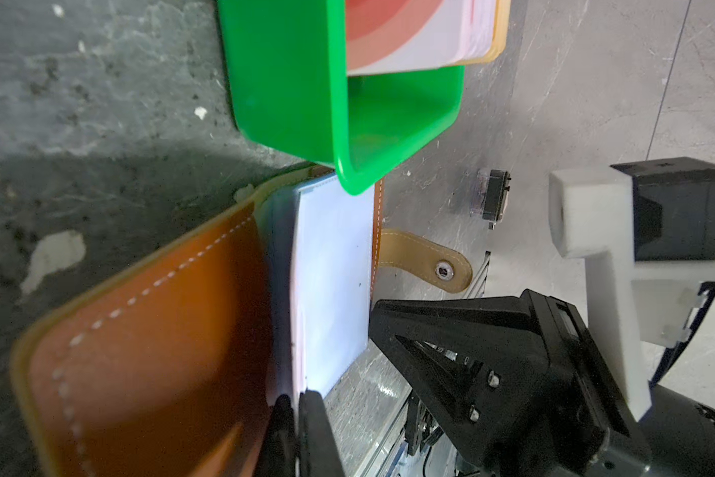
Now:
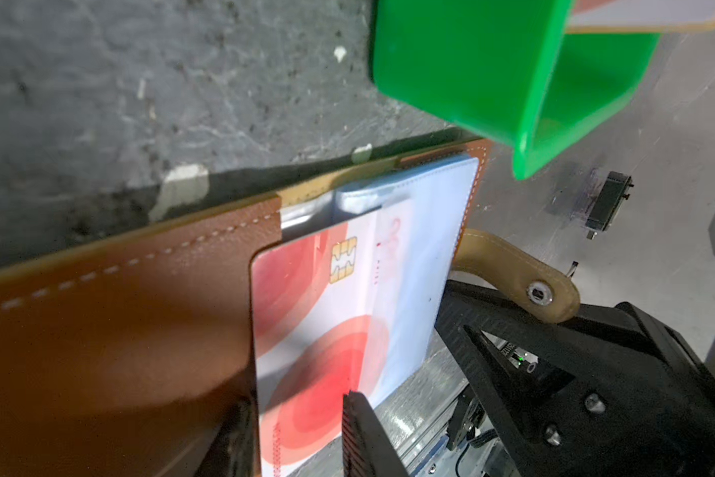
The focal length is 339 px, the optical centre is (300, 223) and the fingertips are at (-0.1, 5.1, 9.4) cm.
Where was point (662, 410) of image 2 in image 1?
[533, 373]
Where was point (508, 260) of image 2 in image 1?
[417, 249]
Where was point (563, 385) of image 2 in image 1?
[478, 370]
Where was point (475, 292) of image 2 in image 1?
[399, 306]
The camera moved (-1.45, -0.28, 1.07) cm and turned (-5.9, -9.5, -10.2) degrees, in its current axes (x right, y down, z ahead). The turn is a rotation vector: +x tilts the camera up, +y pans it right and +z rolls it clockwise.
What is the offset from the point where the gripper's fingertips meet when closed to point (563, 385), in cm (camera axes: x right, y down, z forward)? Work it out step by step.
In image 1: (478, 370)
Lens distortion: small
With the camera's turn undone = (478, 370) rotated by (5.9, 9.5, 10.2) degrees = (518, 378)
Parallax in x = 518 - 563 = -45 px
Pixels from centre = 518 - 300 = 218 px
Depth = (focal length * move right - pixels from centre * move ahead) / parallax = (339 * (-1.45) - 218 * 1.07) / (-45) = (-491.55 - 233.26) / (-45) = -724.81 / (-45) = 16.1 cm
Right of the camera: about 12.5 cm
Down from the camera: about 7.2 cm
From the fingertips = (right, down, depth) - fingertips = (12.5, 7.2, 16.1) - (-0.1, 5.1, 9.4) = (12.6, 2.1, 6.7) cm
Is that point where the fingertips would close? no
